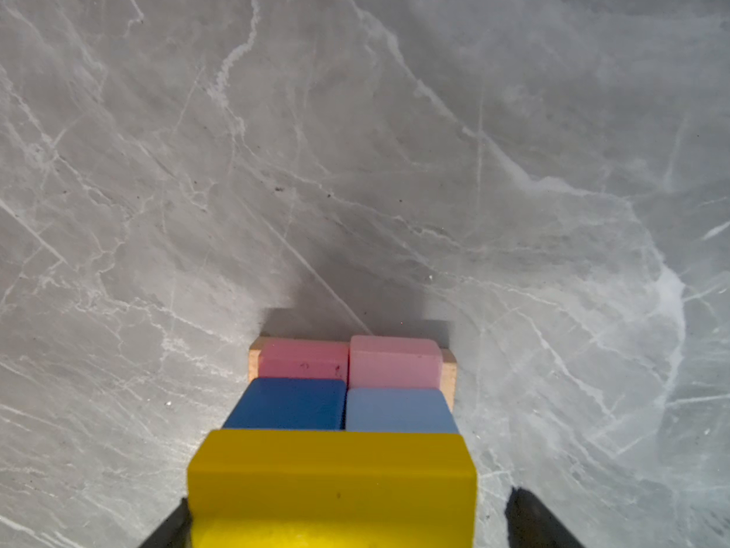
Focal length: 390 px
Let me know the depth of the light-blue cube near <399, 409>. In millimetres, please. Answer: 111
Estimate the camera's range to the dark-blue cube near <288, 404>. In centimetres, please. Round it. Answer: 11
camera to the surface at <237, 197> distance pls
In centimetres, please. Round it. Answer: 14
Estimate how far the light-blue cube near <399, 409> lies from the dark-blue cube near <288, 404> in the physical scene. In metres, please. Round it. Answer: 0.03
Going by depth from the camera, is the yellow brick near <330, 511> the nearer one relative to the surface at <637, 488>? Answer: yes
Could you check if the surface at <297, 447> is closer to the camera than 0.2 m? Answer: yes
